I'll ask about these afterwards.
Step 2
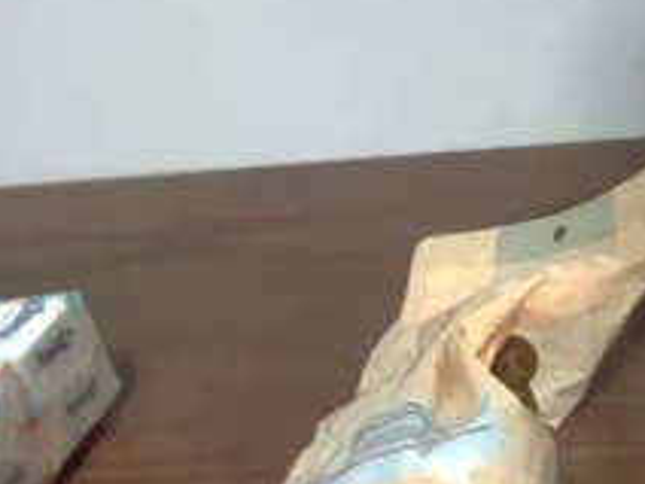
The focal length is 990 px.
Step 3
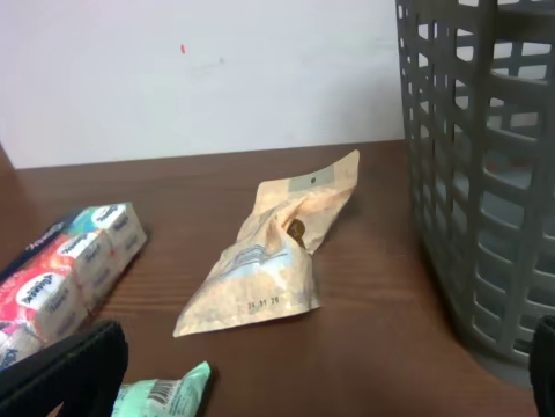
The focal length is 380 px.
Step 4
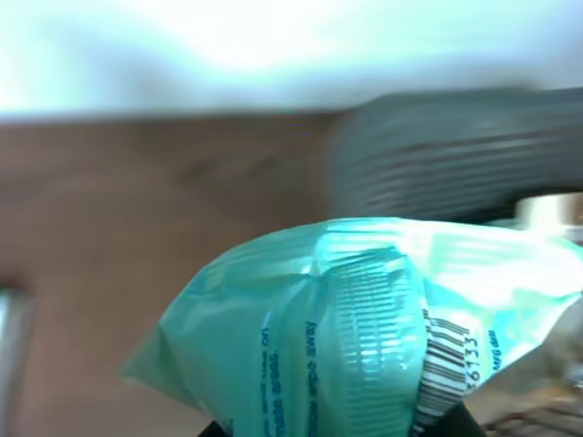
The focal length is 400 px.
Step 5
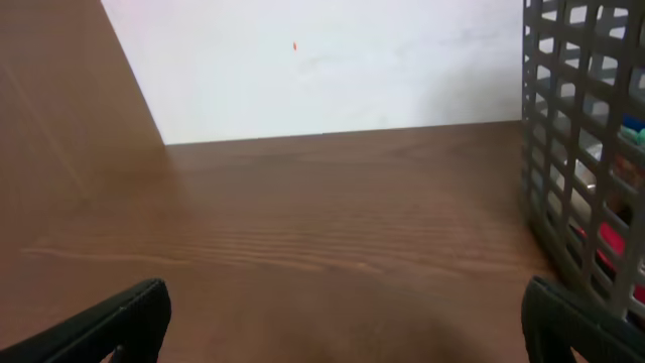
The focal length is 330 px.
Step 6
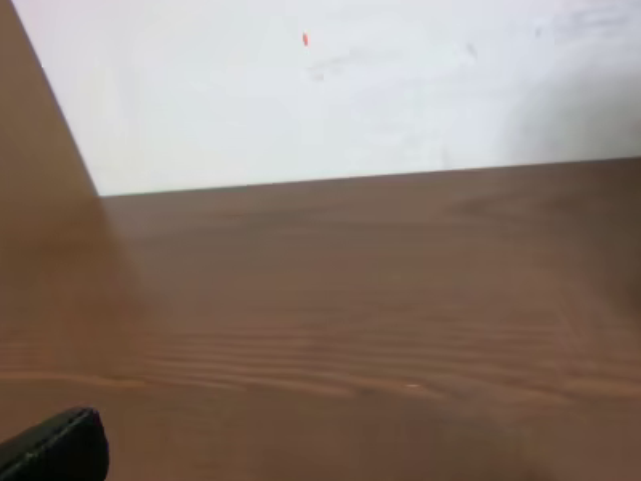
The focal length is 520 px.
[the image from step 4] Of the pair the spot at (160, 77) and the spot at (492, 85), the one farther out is the spot at (492, 85).
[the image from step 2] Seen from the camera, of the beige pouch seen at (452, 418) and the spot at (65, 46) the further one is the spot at (65, 46).
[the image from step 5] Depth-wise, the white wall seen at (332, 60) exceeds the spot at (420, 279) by 26.8 centimetres.
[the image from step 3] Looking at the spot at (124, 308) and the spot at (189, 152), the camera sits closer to the spot at (124, 308).
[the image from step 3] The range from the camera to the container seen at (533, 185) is 15.4 centimetres.
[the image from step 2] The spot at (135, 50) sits 65.9 centimetres from the camera.
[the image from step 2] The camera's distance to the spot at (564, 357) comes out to 37.4 centimetres.
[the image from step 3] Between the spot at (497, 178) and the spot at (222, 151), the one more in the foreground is the spot at (497, 178).
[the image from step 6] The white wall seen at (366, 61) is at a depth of 58.1 centimetres.
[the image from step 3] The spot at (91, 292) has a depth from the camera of 35.3 centimetres.
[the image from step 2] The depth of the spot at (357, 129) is 65.0 centimetres.
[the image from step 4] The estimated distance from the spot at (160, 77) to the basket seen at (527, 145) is 42.1 centimetres.
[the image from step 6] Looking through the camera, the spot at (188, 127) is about 68.1 centimetres away.
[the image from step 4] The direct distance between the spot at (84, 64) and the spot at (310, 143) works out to 30.4 centimetres.
